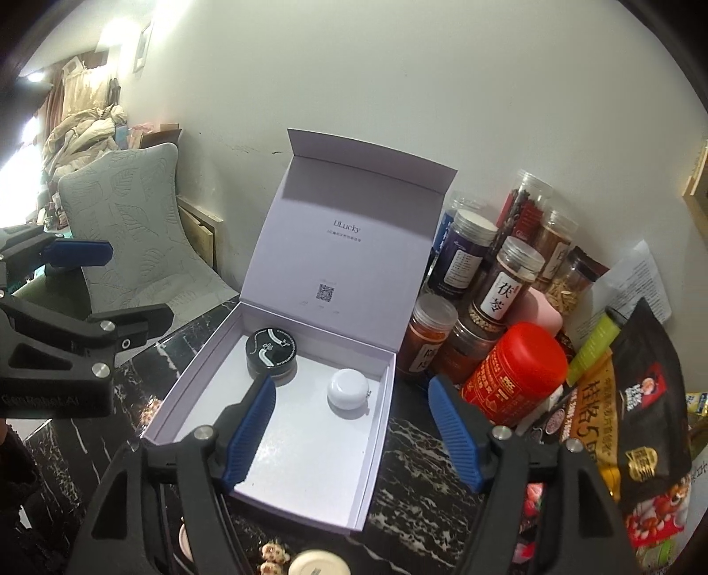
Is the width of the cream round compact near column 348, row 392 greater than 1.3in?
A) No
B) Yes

B) Yes

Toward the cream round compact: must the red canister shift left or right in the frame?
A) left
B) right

A) left

